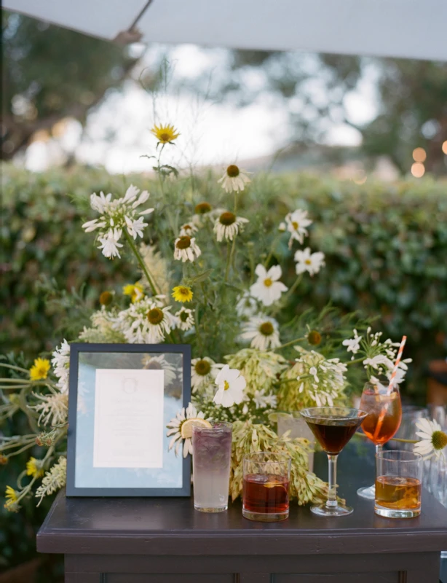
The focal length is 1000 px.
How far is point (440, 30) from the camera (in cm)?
242.4
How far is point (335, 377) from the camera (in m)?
1.81
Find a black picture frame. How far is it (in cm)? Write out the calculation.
Position in the image: (75, 420)
Opposite edges: (121, 495), (129, 344)
Size in the image = √((129 - 121)² + (495 - 344)²) = 151 px
Physical size ≈ 27.2 cm
Distance = focal length · physical size / size in the image = 1000 · 27.2 / 151 = 180.1 cm
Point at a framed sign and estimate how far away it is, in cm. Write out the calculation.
Position in the image: (125, 419)
Opposite edges: (119, 495), (131, 345)
Size in the image = √((131 - 119)² + (495 - 345)²) = 150 px
Physical size ≈ 27.1 cm
Distance = focal length · physical size / size in the image = 1000 · 27.1 / 150 = 180.7 cm
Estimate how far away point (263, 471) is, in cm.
167.9
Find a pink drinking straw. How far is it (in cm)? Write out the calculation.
Position in the image: (396, 365)
Opposite edges: (388, 394), (405, 336)
Size in the image = √((405 - 388)² + (394 - 336)²) = 60 px
Physical size ≈ 10.9 cm
Distance = focal length · physical size / size in the image = 1000 · 10.9 / 60 = 181.7 cm
